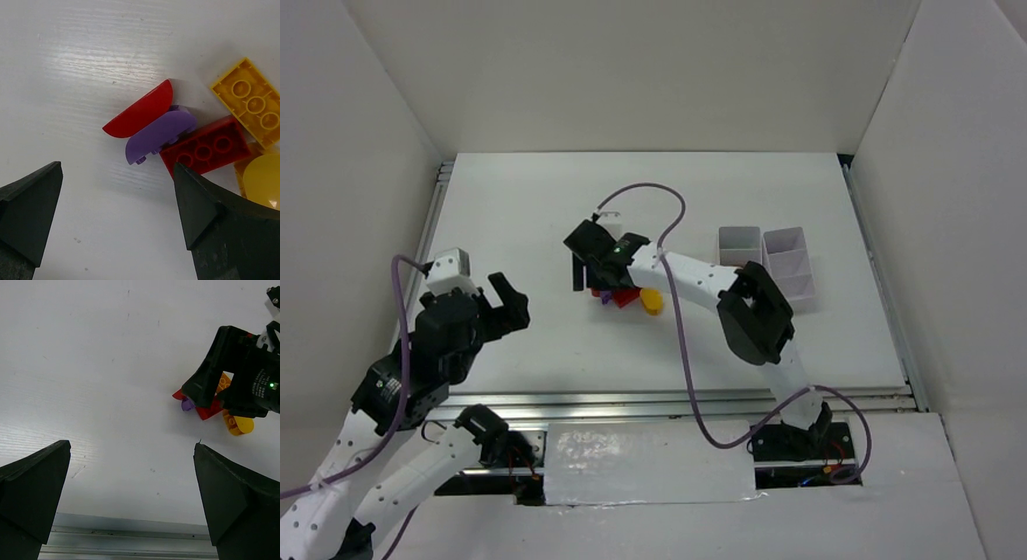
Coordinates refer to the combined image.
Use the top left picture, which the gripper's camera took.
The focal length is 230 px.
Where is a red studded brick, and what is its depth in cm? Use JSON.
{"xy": [205, 150], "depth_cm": 18.3}
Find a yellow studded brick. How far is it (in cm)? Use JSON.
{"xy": [255, 103], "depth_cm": 16.6}
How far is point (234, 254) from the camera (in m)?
0.067
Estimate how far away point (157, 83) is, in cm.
19.4
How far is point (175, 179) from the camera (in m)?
0.145
